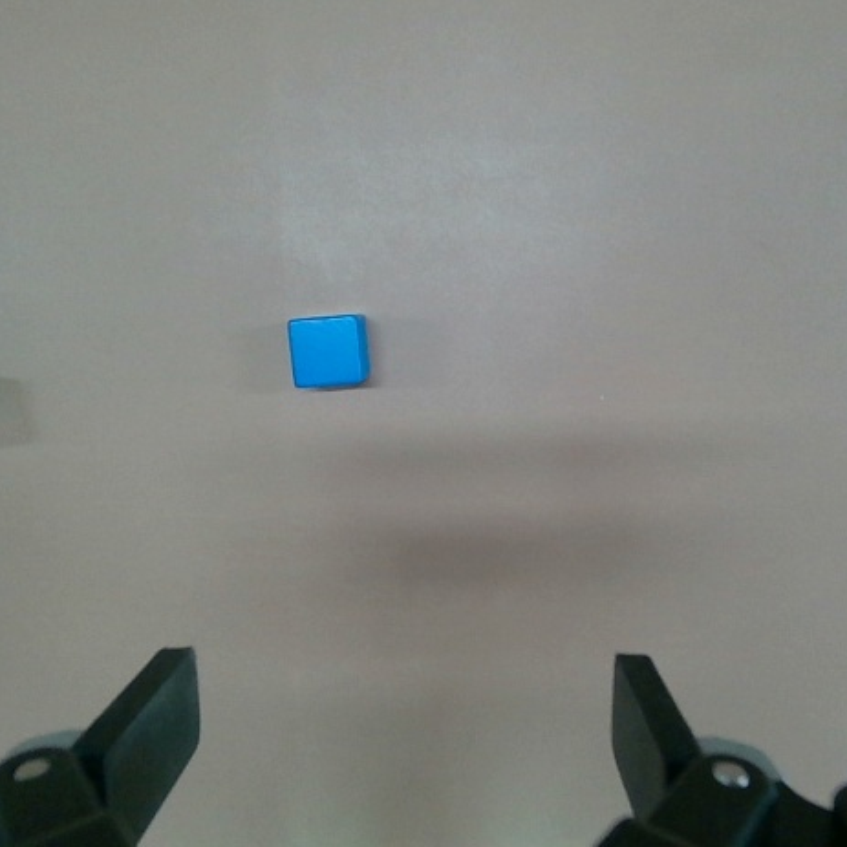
Query: Align with the small deep blue cube at (330, 344): left or right? Tell me briefly.
Result: Confirmed: left.
Query: Where is the small deep blue cube at (330, 344) vertically relative to where my hand is pointing, in the wrist camera image? A rough figure will do. Tell me briefly.
Result: Move 67 mm up.
Query: If I'm looking through this camera, how far away is the small deep blue cube at (330, 344)? A rough figure will do. Tell me briefly.
Result: Roughly 510 mm from the viewpoint.
